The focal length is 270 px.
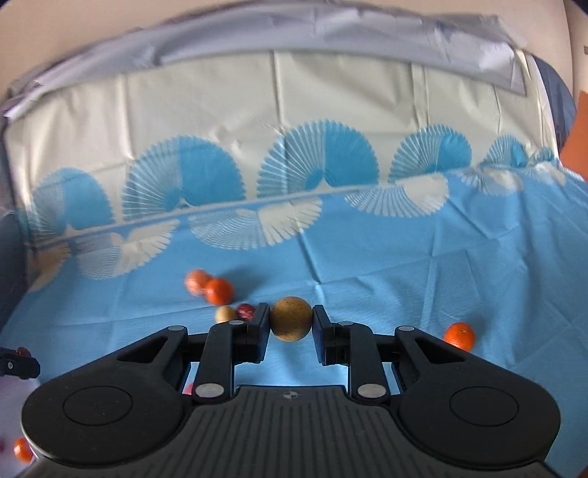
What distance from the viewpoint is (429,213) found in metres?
0.477

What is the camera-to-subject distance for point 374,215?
49.2 cm

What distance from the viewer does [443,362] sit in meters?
0.072

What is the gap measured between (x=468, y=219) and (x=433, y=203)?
0.083 metres

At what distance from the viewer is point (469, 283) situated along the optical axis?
1.079ft

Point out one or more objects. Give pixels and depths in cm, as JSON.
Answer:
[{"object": "tan fruit", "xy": [290, 318], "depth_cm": 12.6}]

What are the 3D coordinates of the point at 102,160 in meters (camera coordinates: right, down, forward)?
(-0.408, -0.186, 0.469)

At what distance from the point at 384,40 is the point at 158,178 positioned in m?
0.573

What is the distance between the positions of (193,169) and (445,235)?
49.6 centimetres

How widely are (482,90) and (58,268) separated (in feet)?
3.867

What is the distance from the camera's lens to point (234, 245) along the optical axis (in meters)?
0.471

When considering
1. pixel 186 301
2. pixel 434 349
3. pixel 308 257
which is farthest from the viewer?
pixel 308 257

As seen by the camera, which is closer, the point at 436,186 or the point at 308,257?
the point at 308,257

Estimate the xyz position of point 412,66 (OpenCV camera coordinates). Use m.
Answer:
(0.283, -0.424, 0.501)

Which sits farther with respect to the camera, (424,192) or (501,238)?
(424,192)

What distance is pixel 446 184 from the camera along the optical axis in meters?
0.544

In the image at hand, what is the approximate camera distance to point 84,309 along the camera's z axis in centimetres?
37.1

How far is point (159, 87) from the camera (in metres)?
0.443
